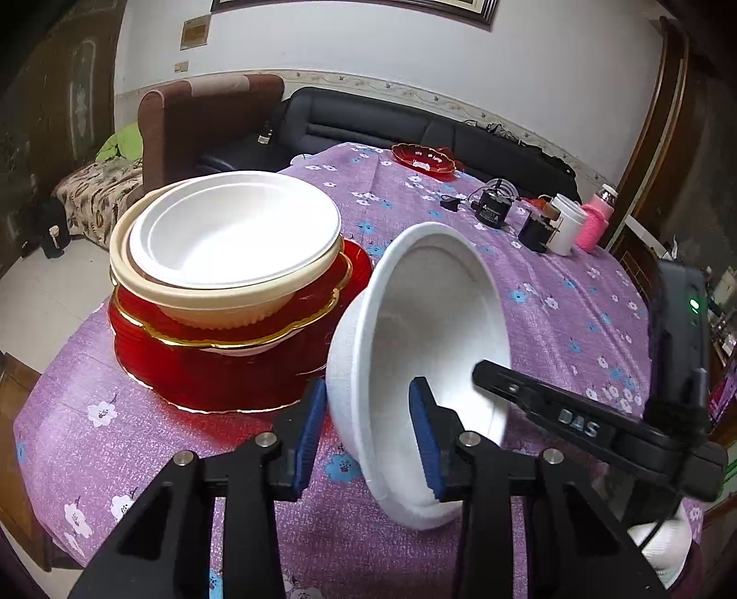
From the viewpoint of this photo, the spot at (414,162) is 0.643 metres away.
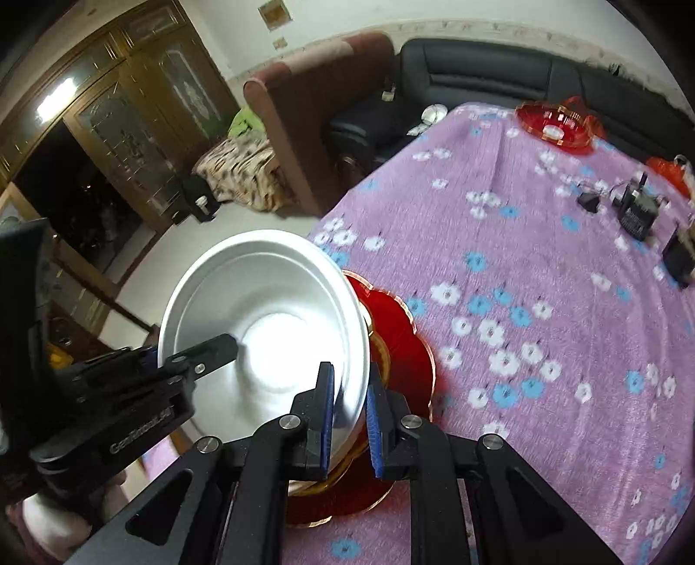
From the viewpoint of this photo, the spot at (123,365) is 0.124 metres away.
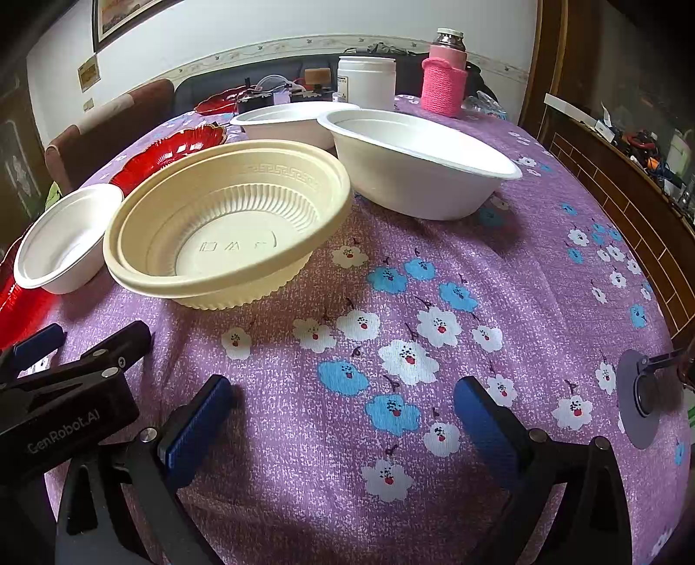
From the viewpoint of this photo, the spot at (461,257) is 0.163 metres away.
